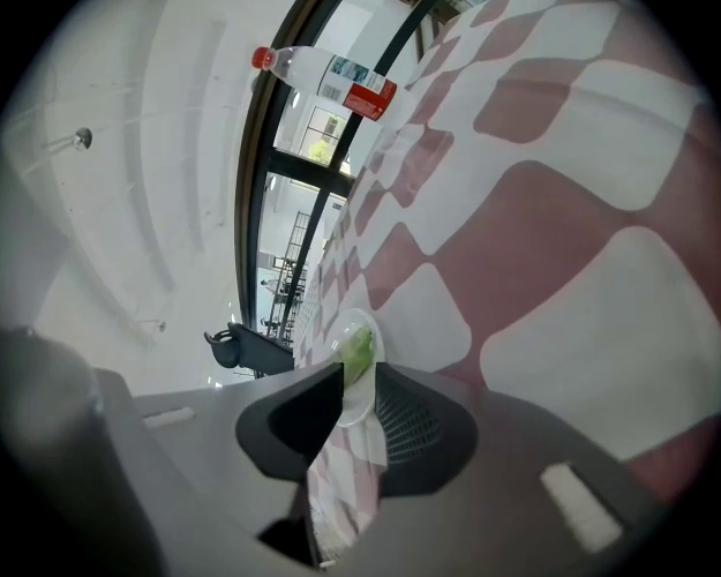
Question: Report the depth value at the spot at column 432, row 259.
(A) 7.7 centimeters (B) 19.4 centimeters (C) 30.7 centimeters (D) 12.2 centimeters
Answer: D

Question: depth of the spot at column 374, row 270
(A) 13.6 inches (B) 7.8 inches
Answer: B

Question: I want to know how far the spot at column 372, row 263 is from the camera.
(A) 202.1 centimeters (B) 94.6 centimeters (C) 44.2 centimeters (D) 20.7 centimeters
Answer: D

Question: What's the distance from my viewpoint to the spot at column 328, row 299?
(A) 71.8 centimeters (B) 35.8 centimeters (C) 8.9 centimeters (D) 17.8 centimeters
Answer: B

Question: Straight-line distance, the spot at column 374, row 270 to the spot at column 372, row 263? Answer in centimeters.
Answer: 1.2 centimeters

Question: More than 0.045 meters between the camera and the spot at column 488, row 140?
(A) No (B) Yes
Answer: B

